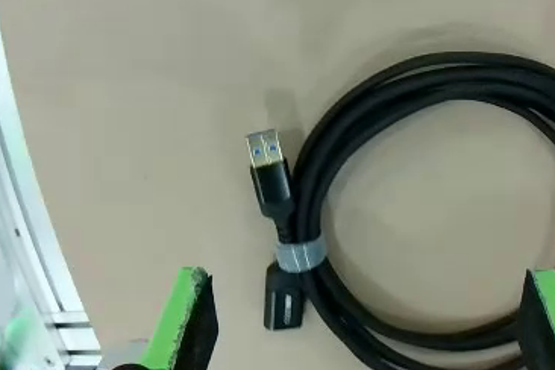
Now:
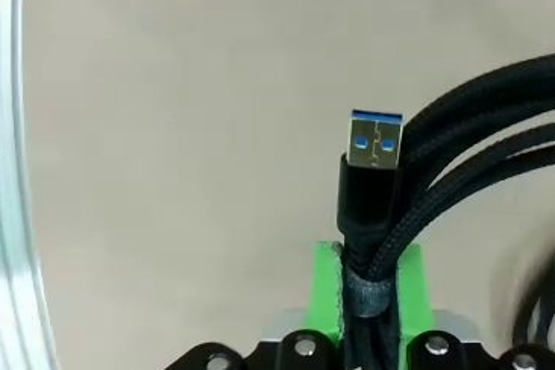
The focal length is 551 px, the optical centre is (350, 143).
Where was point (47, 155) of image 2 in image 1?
out of view
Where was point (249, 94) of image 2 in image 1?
out of view
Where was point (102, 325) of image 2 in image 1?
[74, 67]
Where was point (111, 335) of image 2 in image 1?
[88, 82]
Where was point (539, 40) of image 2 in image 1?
out of view
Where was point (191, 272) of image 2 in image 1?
out of view
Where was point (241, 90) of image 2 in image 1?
out of view
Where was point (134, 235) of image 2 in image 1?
out of view
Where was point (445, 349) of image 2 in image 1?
on the gripper
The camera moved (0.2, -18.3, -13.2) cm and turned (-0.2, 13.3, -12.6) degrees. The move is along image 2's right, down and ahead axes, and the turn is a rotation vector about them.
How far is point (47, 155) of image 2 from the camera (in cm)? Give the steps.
Match in image 1: out of view, so can't triangulate
Depth ≈ 28.7 cm
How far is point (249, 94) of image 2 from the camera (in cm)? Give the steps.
Match in image 1: out of view, so can't triangulate
Depth ≈ 29.4 cm
